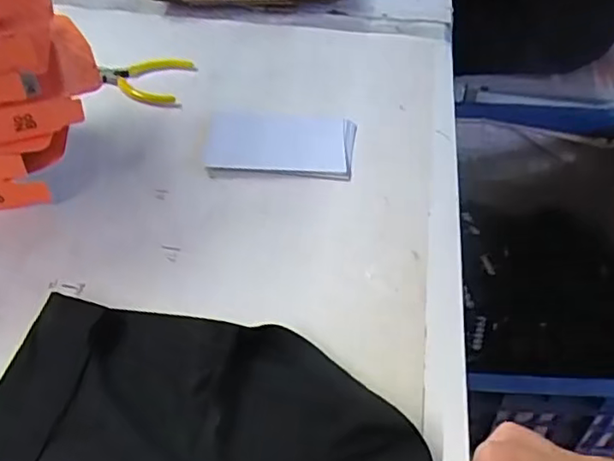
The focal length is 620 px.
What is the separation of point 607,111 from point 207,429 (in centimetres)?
117.0

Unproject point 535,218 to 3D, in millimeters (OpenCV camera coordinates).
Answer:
(455, -25, 1246)

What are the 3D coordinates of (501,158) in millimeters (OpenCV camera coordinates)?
(388, -145, 1249)

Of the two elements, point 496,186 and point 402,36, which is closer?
point 402,36

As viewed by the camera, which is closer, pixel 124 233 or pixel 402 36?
pixel 124 233

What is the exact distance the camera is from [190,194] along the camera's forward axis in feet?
1.547

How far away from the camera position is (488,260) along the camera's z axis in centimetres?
119.4

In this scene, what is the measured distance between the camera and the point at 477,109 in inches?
48.61

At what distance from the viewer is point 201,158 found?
499 mm

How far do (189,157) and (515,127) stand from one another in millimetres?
910

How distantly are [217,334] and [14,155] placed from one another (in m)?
0.191

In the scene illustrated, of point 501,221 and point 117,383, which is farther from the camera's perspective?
point 501,221

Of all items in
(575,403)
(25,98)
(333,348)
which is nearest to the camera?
(333,348)

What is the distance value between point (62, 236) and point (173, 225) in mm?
76

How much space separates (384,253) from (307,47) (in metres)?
0.353

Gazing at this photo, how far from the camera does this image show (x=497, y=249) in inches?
49.33

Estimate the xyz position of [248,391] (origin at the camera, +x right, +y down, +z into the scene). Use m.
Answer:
(-0.032, 0.087, 0.336)

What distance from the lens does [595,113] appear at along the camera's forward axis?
1.242 m

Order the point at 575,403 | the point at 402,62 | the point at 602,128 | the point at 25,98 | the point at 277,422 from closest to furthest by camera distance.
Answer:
the point at 277,422
the point at 25,98
the point at 402,62
the point at 575,403
the point at 602,128

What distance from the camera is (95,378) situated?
34.0 cm

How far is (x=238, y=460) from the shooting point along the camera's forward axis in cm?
30.8

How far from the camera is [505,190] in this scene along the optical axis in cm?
126.1

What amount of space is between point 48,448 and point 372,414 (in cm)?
16.5
